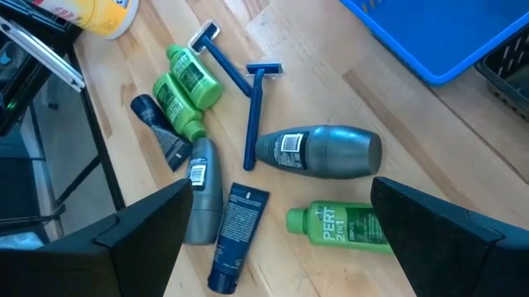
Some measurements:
quick one: does the green bottle labelled PERT at (x=183, y=114) move right or left to get to the grey bottle at (x=324, y=152)?
Right
In this photo, is the gripper on the left or the right side of the blue razor stick at (x=201, y=42)?
Right
vertically in the picture, does the green bottle labelled PERT at (x=183, y=114) go down or up to reach the blue razor stick at (x=201, y=42)?
Up
In terms of distance from the camera, is the grey bottle at (x=324, y=152) closer or farther than the blue razor stick at (x=201, y=42)?
Closer
